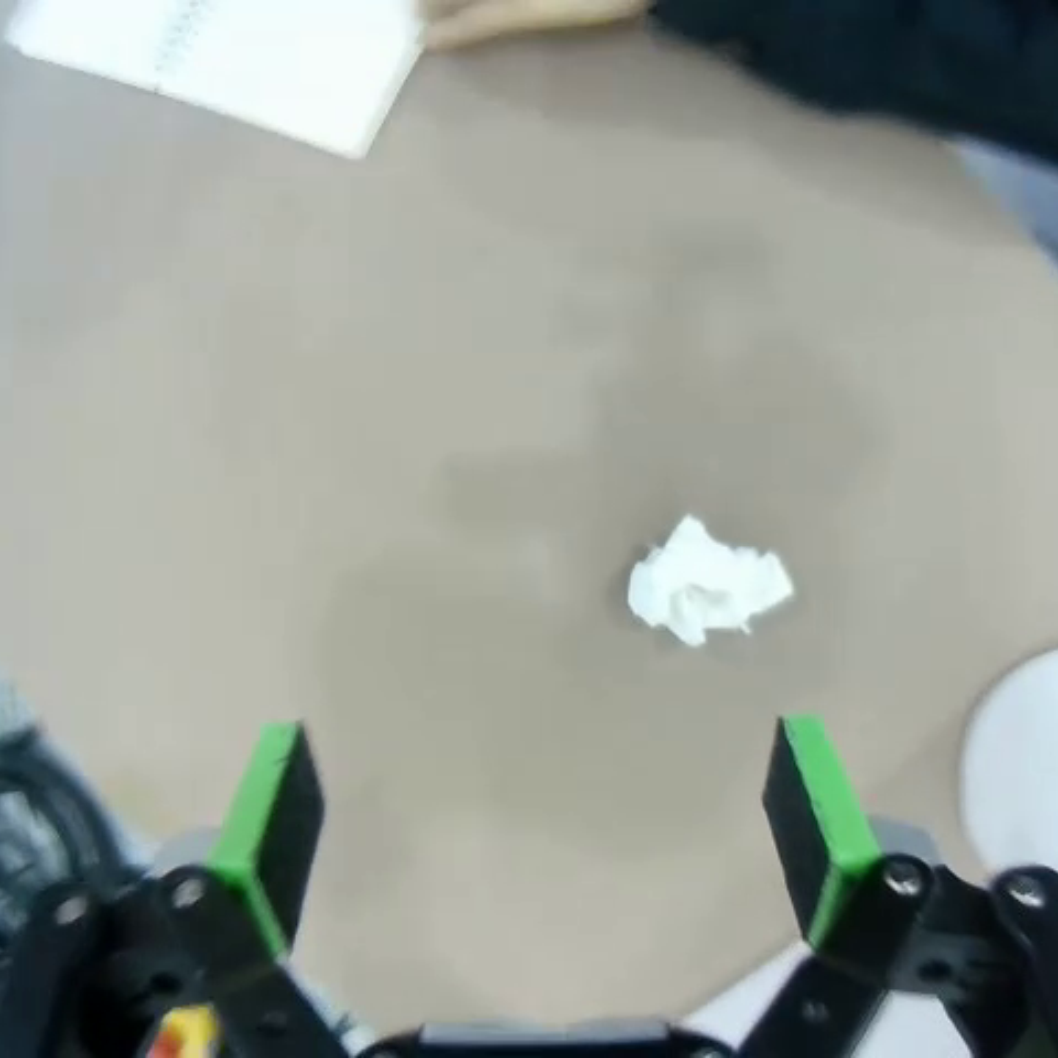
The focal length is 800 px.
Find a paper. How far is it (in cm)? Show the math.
Location: (697, 585)
Endpoints: (684, 639), (730, 547)
Apparent size = √((730 - 684)² + (639 - 547)²) = 103 px
Physical size ≈ 4.8 cm
Distance from the camera = focal length · physical size / apparent size = 800 · 4.8 / 103 = 37.3 cm
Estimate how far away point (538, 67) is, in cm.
32.2
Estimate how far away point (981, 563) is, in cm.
36.1
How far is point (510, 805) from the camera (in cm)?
40.2
